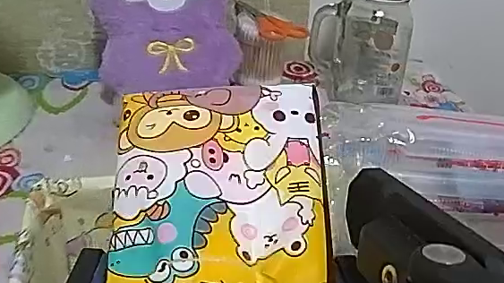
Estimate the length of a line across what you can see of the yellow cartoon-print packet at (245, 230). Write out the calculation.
Real span: about 4.5 cm
Edge pixels: (112, 222), (328, 236)
Apparent span = sqrt((328 - 112)^2 + (236 - 222)^2) = 216 px
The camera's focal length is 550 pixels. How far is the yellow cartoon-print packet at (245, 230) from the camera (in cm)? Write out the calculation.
Distance from the camera = focal length * real span / apparent span = 550 * 4.5 / 216 = 11.5 cm
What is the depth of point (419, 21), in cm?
68.9
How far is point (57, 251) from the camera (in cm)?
30.0
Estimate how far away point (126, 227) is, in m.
0.111
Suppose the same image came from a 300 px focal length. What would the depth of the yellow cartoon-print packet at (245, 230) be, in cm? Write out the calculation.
Distance from the camera = focal length * real span / apparent span = 300 * 4.5 / 216 = 6.2 cm
